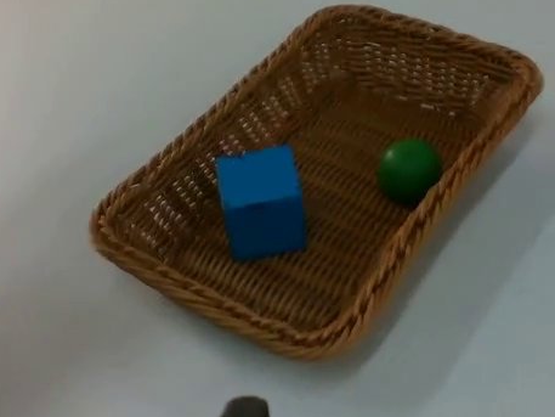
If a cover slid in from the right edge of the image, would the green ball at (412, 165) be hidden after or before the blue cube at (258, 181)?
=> before
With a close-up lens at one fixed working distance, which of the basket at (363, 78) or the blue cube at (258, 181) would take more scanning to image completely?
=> the basket
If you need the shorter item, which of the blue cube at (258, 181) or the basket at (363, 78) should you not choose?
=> the basket
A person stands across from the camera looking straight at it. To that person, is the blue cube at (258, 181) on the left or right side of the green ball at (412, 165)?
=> right
